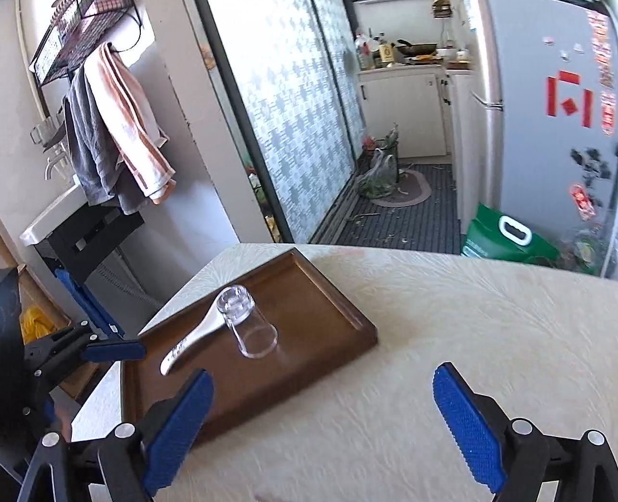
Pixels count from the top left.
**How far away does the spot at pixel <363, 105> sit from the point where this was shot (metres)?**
Approximately 1.862m.

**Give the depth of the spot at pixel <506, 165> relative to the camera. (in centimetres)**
Somewhere near 60.7cm.

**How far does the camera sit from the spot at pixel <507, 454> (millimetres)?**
Its depth is about 52mm.

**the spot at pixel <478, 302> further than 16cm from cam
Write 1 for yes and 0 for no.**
1

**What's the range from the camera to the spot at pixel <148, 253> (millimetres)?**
1049mm, roughly.

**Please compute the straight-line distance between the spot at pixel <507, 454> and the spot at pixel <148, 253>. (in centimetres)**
Estimated: 121.1cm.

